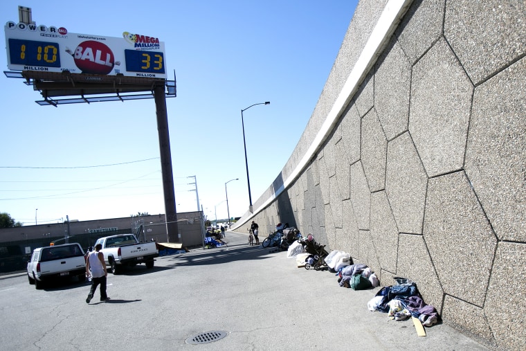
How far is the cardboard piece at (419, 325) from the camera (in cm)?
485.9
